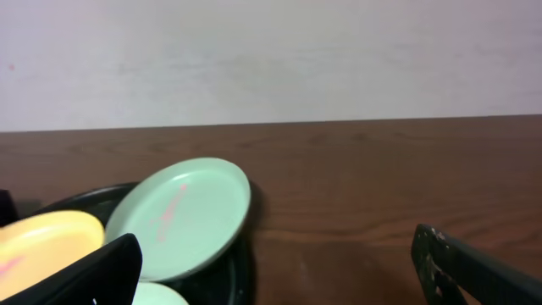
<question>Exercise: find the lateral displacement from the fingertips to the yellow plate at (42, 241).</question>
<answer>Left: 29.3 cm</answer>
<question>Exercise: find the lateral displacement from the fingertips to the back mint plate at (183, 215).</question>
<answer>Left: 11.2 cm</answer>
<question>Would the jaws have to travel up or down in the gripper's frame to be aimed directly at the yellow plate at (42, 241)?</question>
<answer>Down</answer>
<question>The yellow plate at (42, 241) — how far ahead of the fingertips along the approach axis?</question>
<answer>Roughly 19.7 cm</answer>
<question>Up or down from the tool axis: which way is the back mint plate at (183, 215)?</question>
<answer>Down</answer>
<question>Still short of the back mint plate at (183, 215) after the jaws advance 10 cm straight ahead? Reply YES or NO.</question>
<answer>YES</answer>
